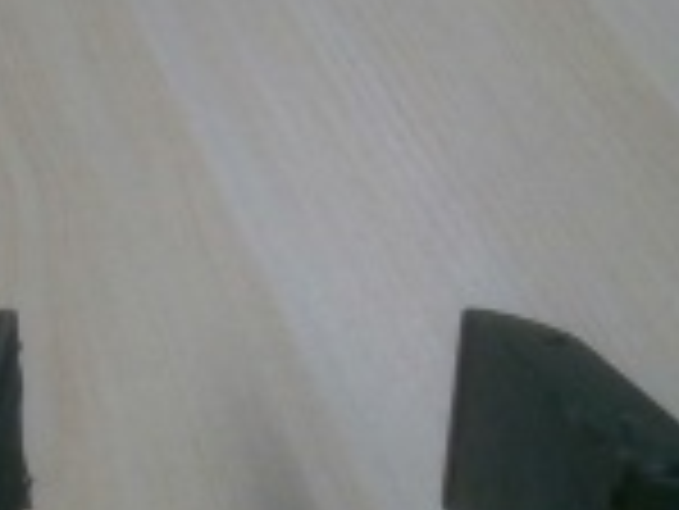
Could you estimate how far pixel 371,280 is from the camera? (Unit: meters) 0.177 metres
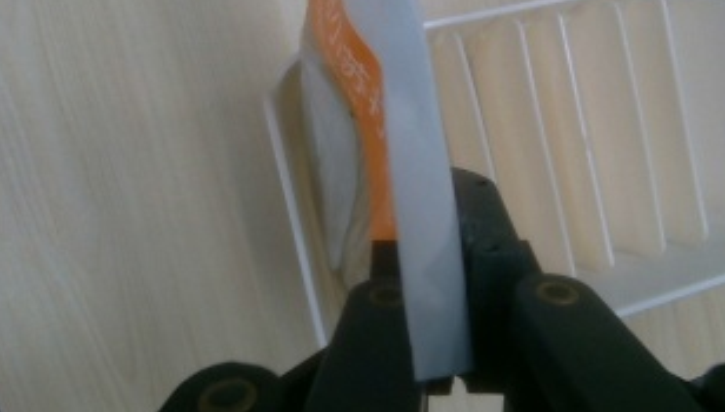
Could you estimate how far pixel 147,295 is from the camera? (Unit: meters) 0.275 metres
